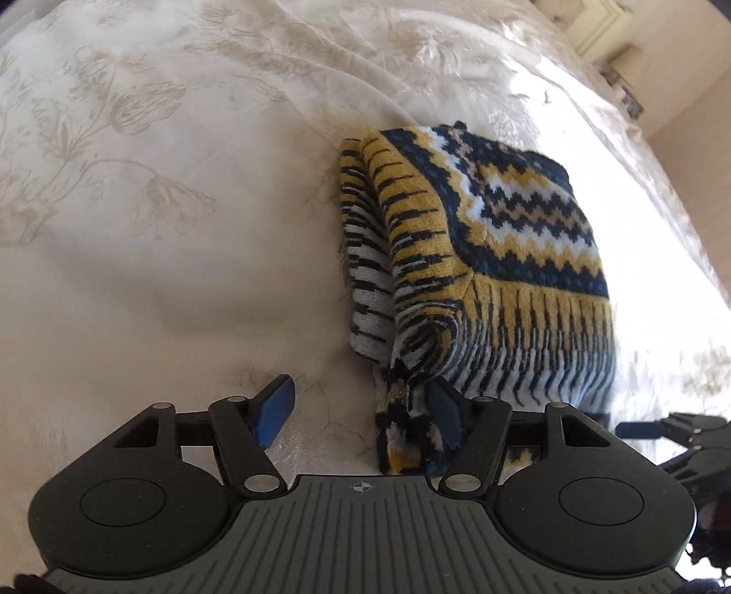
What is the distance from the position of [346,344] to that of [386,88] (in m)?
0.228

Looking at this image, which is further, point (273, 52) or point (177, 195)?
point (273, 52)

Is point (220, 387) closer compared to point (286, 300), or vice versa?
point (220, 387)

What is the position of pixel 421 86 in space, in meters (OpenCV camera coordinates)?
(0.060, -0.216, 0.280)

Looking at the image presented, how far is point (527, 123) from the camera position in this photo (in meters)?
0.367

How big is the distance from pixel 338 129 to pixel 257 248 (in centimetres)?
11.3

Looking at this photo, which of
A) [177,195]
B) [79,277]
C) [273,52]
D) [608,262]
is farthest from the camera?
[608,262]

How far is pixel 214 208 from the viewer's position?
160 millimetres

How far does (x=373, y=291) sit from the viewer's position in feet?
0.563

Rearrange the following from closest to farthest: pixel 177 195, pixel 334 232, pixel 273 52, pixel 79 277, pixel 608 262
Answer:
pixel 79 277 → pixel 177 195 → pixel 334 232 → pixel 273 52 → pixel 608 262

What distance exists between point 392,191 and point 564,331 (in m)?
0.130

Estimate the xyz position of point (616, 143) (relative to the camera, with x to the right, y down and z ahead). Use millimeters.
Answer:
(675, -428, 631)

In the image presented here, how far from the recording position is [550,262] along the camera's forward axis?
0.196m

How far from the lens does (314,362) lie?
0.529 feet

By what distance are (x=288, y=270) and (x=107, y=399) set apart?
10.9cm

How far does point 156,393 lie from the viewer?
0.413 ft

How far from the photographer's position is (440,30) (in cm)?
41.6

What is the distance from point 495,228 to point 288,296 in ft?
0.412

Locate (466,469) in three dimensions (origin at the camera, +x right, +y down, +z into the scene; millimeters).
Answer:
(23, 35, 64)

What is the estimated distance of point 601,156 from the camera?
1.597 ft

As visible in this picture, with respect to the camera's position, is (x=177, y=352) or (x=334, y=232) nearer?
(x=177, y=352)

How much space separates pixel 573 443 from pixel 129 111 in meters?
0.267

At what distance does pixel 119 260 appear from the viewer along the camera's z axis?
0.130 metres
